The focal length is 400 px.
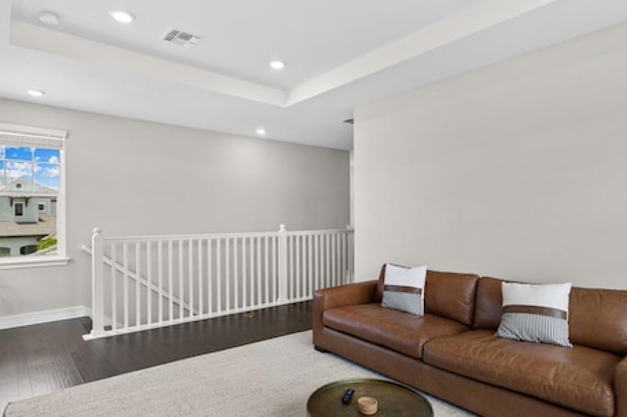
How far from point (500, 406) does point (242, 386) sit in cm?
179

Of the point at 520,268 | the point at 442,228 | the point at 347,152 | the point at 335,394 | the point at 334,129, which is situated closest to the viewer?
the point at 335,394

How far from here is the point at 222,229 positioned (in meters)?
6.33

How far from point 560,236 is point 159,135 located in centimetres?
501

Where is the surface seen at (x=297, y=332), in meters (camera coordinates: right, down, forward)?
(-0.18, 1.37, 4.35)

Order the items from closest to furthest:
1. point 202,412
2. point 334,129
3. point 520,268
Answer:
point 202,412
point 520,268
point 334,129

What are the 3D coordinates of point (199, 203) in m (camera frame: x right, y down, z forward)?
(-1.72, -0.07, 6.08)

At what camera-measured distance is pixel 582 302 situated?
2.63 m

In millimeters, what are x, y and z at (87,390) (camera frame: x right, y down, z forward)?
(-1662, 1338, 2932)

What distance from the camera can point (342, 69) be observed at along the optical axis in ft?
13.5

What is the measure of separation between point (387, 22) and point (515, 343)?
2.57m

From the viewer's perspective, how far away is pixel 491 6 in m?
2.88

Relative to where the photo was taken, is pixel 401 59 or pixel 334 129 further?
pixel 334 129

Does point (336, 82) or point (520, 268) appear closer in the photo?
point (520, 268)

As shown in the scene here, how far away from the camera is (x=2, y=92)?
172 inches

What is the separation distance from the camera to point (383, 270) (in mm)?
4004

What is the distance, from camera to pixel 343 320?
3.41m

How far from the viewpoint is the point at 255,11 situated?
3.07 meters

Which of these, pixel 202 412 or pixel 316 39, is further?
pixel 316 39

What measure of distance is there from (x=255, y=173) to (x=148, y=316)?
297cm

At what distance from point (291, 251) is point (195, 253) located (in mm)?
1544

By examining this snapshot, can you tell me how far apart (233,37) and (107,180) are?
287cm

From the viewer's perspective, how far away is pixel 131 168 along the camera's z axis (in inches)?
214
